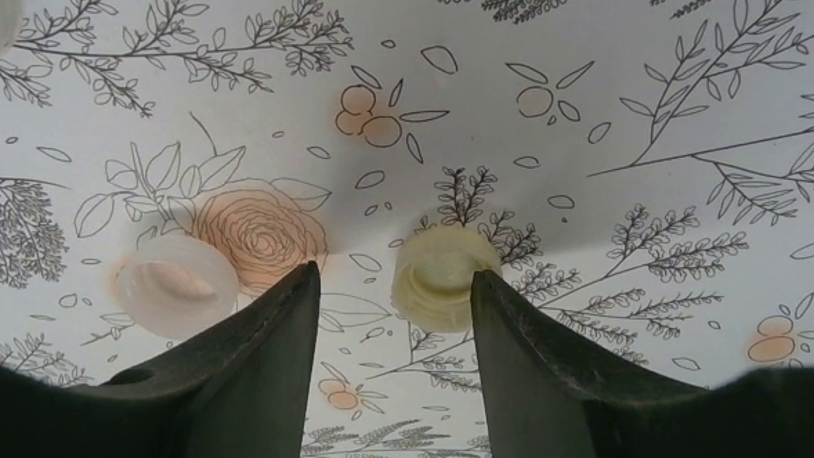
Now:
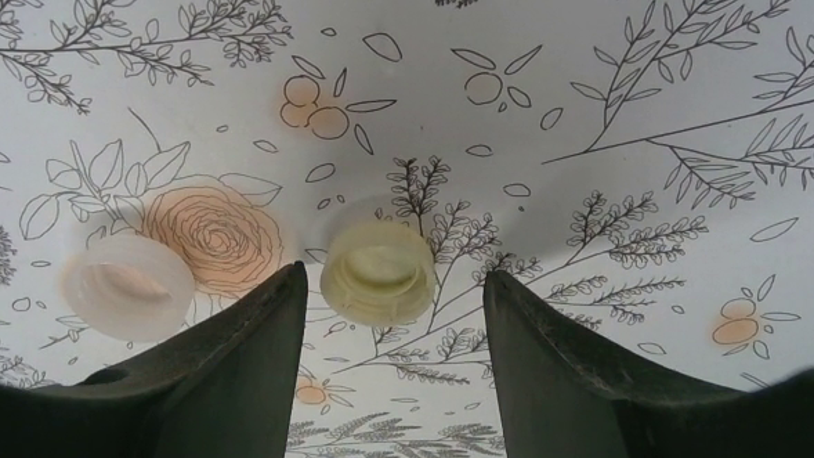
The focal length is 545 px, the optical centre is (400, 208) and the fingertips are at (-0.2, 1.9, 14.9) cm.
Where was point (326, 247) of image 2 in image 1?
[370, 253]
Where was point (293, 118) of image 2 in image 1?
[348, 126]
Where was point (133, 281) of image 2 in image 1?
[178, 281]
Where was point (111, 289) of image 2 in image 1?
[157, 288]
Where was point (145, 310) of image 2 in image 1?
[189, 310]
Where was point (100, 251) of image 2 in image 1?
[149, 250]
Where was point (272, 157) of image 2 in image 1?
[324, 163]
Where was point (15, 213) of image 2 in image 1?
[71, 211]
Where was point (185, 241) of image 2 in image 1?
[233, 243]
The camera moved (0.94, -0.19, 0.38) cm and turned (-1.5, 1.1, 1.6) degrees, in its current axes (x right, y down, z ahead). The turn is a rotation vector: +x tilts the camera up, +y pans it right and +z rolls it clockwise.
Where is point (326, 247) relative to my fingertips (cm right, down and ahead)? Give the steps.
Match in image 1: (370, 253)
Lens distortion: small
Corrected for the turn = (370, 253) rotated by (1.5, -1.1, -1.6) degrees = (361, 240)
Disparity in x = 361 − 326 = 35 px
Pixels from centre = 361 − 400 = -39 px
Depth = (focal length × move right − pixels from centre × move ahead) / disparity = (545 × 0.94 − (-39) × 0.38) / 35 = (512.3 − (-14.82)) / 35 = 527.12 / 35 = 15.1 cm
Right of the camera = (x − centre x) × depth / focal length = (326 − 400) × 15.1 / 545 = -2.1 cm
Down from the camera = (y − centre y) × depth / focal length = (247 − 208) × 15.1 / 545 = 1.1 cm
Offset = (right, down, depth) − fingertips = (-2.1, 1.1, 15.1) − (-0.2, 1.9, 14.9) = (-1.9, -0.8, 0.2) cm
Is that point where the fingertips would close? maybe
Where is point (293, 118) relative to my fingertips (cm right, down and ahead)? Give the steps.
Match in image 1: (348, 126)
Lens distortion: small
Corrected for the turn = (348, 126) rotated by (1.5, -1.1, -1.6) degrees = (335, 113)
Disparity in x = 335 − 293 = 42 px
Pixels from centre = 335 − 400 = -65 px
Depth = (focal length × move right − pixels from centre × move ahead) / disparity = (545 × 0.94 − (-65) × 0.38) / 42 = (512.3 − (-24.7)) / 42 = 537 / 42 = 12.8 cm
Right of the camera = (x − centre x) × depth / focal length = (293 − 400) × 12.8 / 545 = -2.5 cm
Down from the camera = (y − centre y) × depth / focal length = (118 − 208) × 12.8 / 545 = -2.1 cm
Offset = (right, down, depth) − fingertips = (-2.5, -2.1, 12.8) − (-0.2, 1.9, 14.9) = (-2.3, -4.0, -2.1) cm
Is that point where the fingertips would close? no
